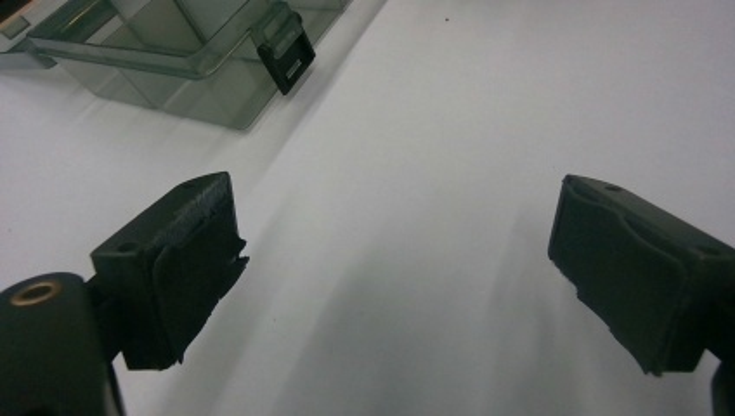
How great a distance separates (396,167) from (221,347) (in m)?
0.087

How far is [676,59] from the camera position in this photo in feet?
0.463

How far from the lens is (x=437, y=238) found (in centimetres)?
12.4

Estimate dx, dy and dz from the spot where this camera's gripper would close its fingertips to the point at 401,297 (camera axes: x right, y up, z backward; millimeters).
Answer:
(1, -26, -5)

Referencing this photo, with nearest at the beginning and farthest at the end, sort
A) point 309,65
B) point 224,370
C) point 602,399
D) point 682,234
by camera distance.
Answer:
point 682,234, point 602,399, point 224,370, point 309,65

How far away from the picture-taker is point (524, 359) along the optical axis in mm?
99

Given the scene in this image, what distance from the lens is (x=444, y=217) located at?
12.8 cm

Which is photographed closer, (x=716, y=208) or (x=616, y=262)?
(x=616, y=262)

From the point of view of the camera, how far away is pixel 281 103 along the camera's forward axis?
0.180 meters

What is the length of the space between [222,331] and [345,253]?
0.048m

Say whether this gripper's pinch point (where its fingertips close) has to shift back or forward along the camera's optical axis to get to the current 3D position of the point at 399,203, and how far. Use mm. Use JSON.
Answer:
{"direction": "forward", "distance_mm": 23}

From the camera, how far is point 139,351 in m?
0.069

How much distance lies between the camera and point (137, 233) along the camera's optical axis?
0.228ft

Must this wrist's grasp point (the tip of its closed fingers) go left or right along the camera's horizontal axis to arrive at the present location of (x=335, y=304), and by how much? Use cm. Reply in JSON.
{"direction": "left", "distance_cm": 2.0}

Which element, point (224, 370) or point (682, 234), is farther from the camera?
point (224, 370)

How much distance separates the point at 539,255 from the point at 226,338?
4.03 inches

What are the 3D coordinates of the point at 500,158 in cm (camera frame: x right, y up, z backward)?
(4.8, 1.8, -13.5)

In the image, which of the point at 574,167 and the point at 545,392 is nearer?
the point at 545,392

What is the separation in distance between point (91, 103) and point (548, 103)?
0.249 m

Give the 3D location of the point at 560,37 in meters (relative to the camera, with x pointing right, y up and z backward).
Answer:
(0.084, 0.074, -0.162)

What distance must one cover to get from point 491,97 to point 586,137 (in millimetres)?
39

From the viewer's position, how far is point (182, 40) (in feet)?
0.646

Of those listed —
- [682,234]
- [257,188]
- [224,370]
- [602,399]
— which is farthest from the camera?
[257,188]

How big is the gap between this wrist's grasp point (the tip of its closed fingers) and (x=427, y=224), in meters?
0.020

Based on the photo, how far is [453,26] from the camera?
0.598 ft

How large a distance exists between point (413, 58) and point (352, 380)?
0.462 ft

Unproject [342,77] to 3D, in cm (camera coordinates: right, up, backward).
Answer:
(-1.2, 6.3, -18.1)
